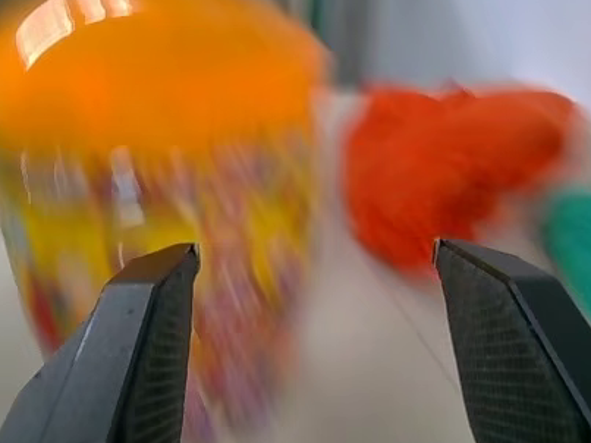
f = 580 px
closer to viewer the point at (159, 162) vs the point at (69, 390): point at (69, 390)
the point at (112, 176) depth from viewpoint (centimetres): 19.7
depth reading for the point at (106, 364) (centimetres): 6.5
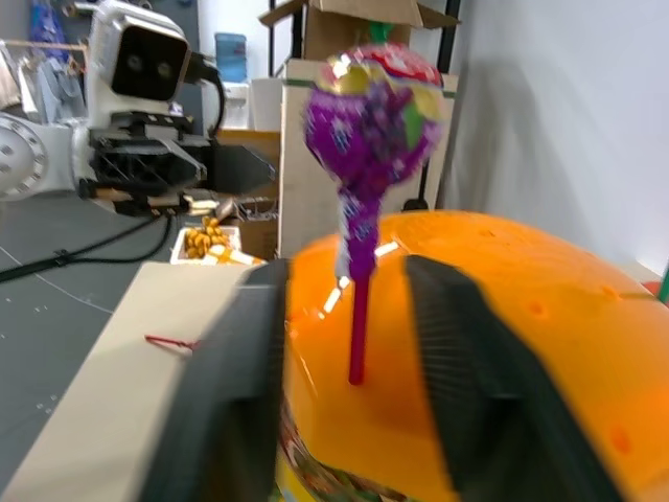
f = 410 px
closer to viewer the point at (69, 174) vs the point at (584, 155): point at (69, 174)
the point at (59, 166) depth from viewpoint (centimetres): 27.7
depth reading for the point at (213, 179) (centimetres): 25.1
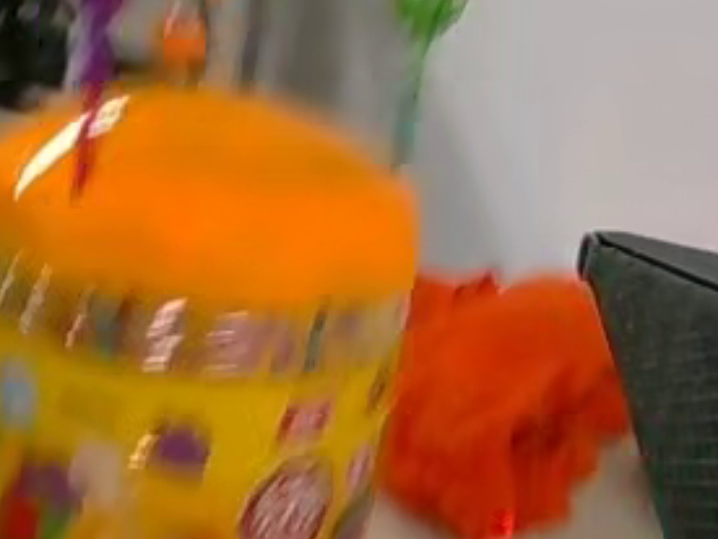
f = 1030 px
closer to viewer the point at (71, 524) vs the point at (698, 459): point at (698, 459)
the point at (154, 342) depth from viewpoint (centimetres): 28.8
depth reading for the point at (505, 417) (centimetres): 55.0
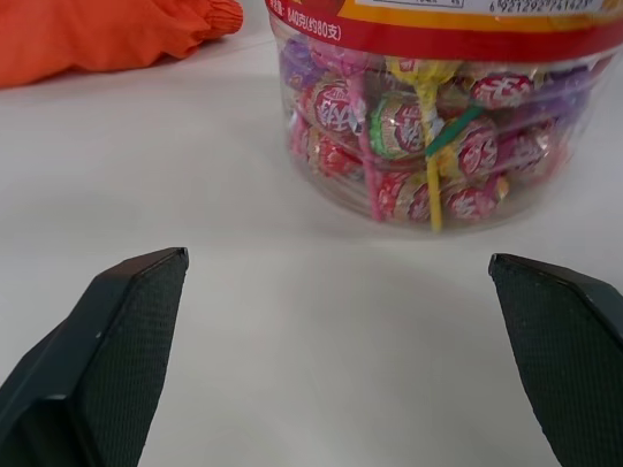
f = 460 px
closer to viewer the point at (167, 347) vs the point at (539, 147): point at (167, 347)
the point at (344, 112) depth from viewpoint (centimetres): 17.3
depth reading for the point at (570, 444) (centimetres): 7.2
